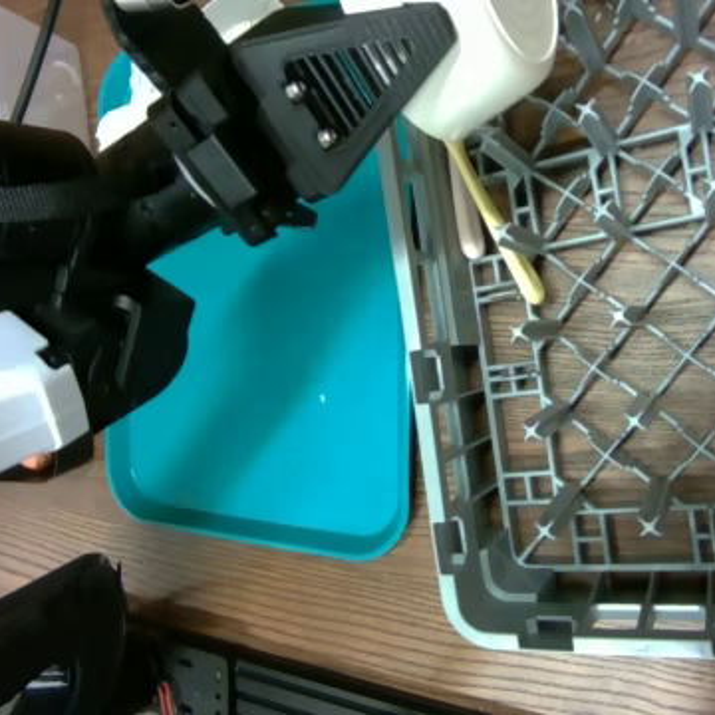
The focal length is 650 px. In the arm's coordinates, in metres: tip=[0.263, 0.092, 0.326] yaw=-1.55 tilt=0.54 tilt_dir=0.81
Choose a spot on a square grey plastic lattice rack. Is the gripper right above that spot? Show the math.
Square grey plastic lattice rack: pixel (652, 414)
Going straight down, the gripper lands at: (634, 383)
Error right in the picture ~ 0.012 m
Error up in the picture ~ -0.018 m
Picture right, in the arm's axes = (cos(yaw), sin(yaw)) = (cos(-1.55), sin(-1.55)) = (0.021, -1.000)
Picture up, in the arm's axes = (-sin(yaw), cos(yaw)) = (1.000, 0.021)
Move = error right * picture right + error up * picture up = 0.012 * (0.021, -1.000) + (-0.018) * (1.000, 0.021) = (-0.018, -0.012) m
Target = tip + move = (0.263, 0.092) + (-0.018, -0.012) = (0.245, 0.080) m
Length of the move = sqrt((-0.018)**2 + (-0.012)**2) = 0.022 m
Lined up (within 0.02 m)? 0.022 >= 0.02, so no
